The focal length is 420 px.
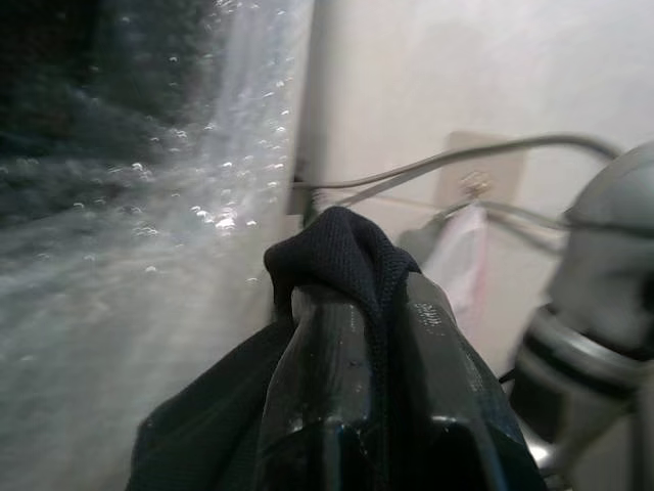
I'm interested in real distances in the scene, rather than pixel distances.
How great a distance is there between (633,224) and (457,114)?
0.259 meters

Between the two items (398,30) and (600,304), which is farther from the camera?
(398,30)

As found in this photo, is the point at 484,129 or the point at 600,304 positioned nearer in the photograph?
the point at 600,304

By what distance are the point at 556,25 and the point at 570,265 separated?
0.888 feet

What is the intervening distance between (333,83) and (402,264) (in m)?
0.392

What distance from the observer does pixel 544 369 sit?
22.9 cm

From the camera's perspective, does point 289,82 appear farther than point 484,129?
No

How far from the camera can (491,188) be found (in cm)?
41.6

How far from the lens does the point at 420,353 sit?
0.210ft

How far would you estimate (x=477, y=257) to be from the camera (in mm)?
417

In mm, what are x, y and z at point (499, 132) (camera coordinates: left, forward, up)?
(-164, 406, 110)

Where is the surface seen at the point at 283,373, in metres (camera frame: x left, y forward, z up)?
(0.008, 0.069, -0.021)

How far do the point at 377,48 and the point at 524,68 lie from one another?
14.3 cm

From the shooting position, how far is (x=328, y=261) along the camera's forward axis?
0.083 m

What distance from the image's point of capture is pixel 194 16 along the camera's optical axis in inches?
8.96

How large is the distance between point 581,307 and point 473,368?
0.188 meters

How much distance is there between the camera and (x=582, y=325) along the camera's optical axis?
0.217 metres

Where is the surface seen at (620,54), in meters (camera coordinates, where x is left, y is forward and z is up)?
(-0.256, 0.366, 0.168)

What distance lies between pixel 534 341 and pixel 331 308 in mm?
206

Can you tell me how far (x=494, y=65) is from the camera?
398 mm

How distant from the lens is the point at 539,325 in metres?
0.236
